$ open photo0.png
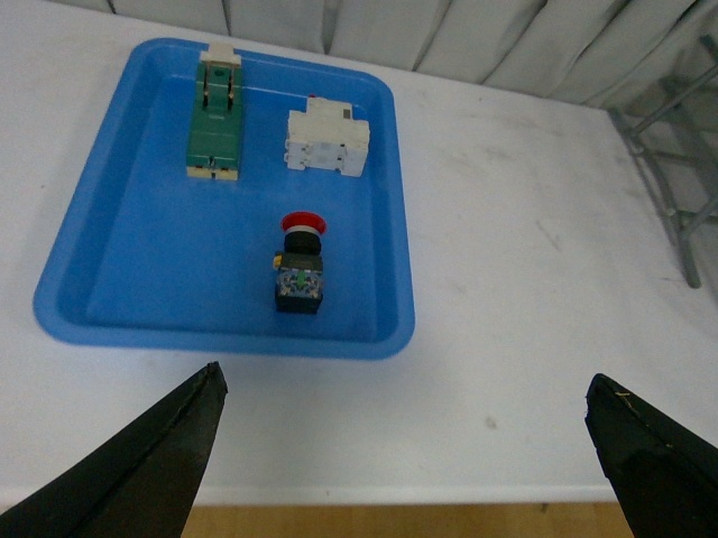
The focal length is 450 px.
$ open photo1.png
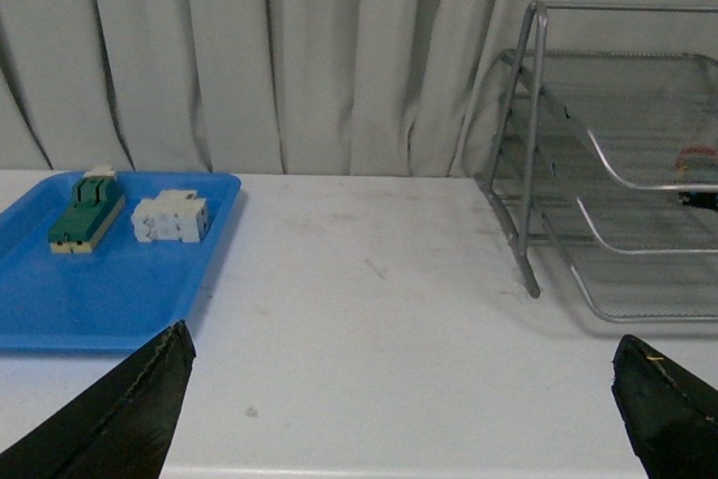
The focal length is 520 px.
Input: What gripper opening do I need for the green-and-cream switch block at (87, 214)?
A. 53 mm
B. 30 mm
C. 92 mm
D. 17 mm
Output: A.
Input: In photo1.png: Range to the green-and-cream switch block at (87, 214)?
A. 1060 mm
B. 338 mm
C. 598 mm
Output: C.
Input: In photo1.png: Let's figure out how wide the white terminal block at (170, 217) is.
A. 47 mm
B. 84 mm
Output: B.
